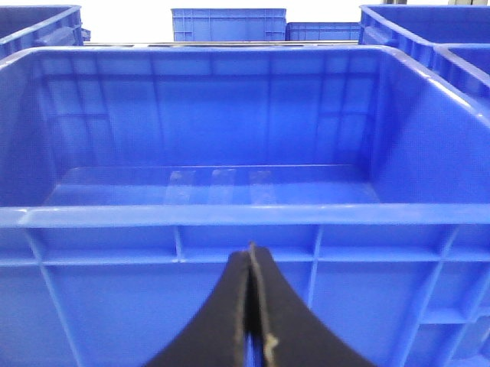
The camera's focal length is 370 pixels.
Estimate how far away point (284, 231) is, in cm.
17.5
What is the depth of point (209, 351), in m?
0.07
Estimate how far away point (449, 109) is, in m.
0.30
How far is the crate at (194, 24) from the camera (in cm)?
114.0
